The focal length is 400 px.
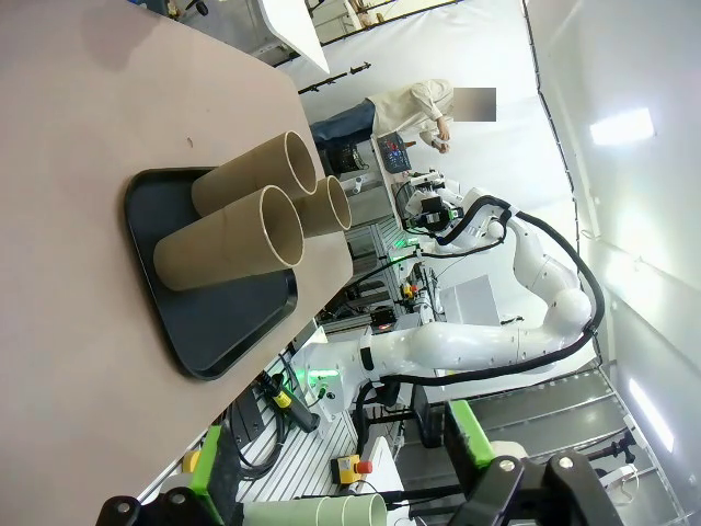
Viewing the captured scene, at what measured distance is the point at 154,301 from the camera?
391 mm

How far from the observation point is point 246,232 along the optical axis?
14.11 inches

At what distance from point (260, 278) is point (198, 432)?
0.280 m

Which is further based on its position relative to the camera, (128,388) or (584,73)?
(584,73)

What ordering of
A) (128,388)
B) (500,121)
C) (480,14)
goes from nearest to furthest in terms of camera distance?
(128,388) < (480,14) < (500,121)

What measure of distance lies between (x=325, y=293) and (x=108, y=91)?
610mm

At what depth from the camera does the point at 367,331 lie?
2366 millimetres

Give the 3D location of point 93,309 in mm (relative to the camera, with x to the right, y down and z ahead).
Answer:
(-239, 37, 325)

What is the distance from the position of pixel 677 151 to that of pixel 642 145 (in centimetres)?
45.1

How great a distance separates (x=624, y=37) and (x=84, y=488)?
314.4 centimetres

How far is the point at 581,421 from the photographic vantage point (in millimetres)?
3150

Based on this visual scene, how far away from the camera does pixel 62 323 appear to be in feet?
0.944

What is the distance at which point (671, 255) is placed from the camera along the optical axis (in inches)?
81.90

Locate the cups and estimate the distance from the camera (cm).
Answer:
(246, 225), 35.8 cm

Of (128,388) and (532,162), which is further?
(532,162)

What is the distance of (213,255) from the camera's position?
379mm

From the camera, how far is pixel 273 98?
870 millimetres

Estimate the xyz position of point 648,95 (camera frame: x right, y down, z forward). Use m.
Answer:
(1.972, -1.129, 1.849)
